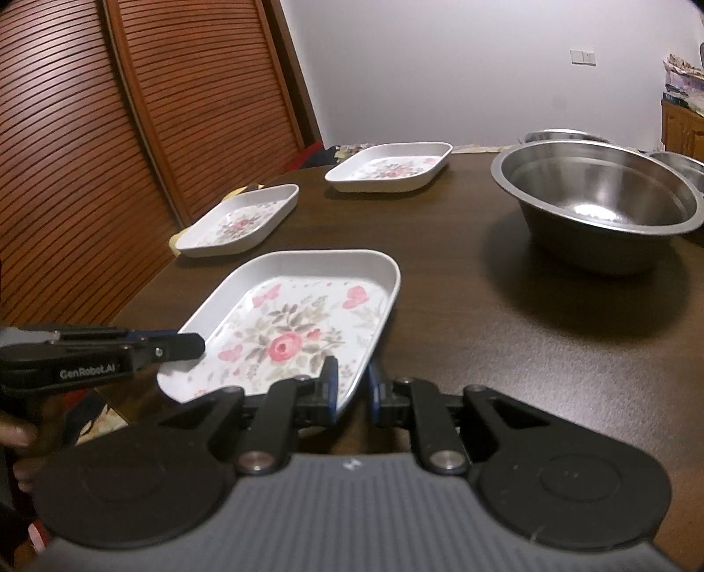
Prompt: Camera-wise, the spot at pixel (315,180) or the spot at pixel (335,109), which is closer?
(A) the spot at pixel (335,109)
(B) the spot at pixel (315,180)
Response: (B) the spot at pixel (315,180)

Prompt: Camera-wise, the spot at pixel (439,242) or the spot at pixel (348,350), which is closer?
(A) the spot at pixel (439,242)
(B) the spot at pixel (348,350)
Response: (B) the spot at pixel (348,350)

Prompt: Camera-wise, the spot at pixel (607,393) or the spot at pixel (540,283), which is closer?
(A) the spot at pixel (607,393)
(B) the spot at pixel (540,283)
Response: (A) the spot at pixel (607,393)

